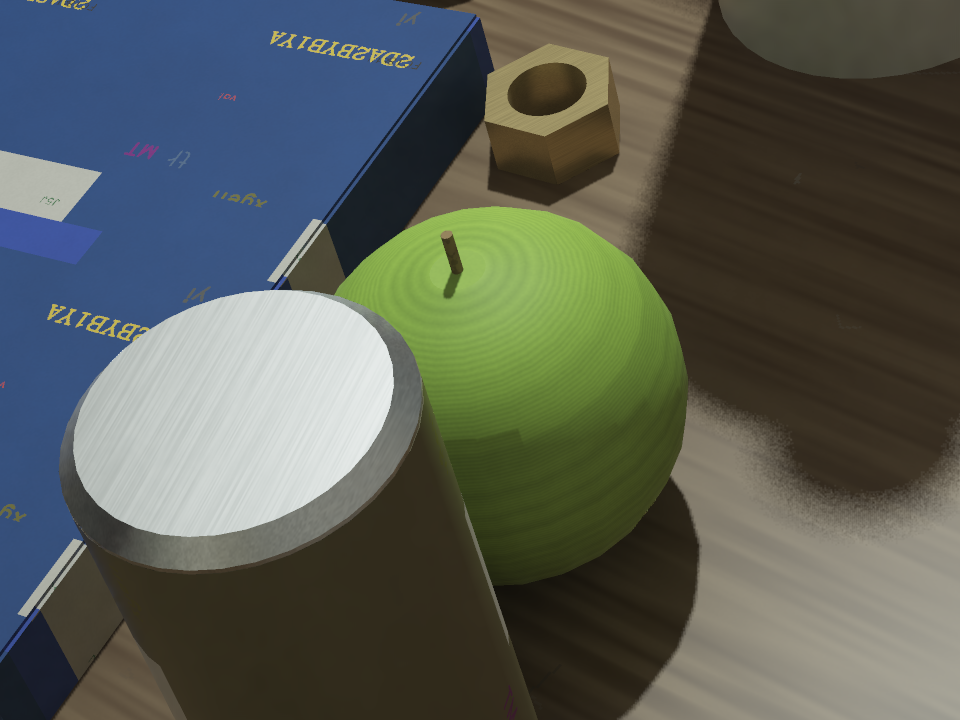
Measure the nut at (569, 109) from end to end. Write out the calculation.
True size ≈ 3.4 cm
Edge pixels: (487, 130), (617, 98)
Size in the image = √((617 - 487)² + (130 - 98)²) = 134 px
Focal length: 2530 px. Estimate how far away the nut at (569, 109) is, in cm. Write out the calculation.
Distance from the camera = focal length · true size / size in the image = 2530 · 3.4 / 134 = 64.2 cm
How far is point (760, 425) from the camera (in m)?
0.58
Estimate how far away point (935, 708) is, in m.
0.51
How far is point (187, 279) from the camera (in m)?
0.61
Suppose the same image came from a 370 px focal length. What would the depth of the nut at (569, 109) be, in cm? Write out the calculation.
Distance from the camera = focal length · true size / size in the image = 370 · 3.4 / 134 = 9.4 cm
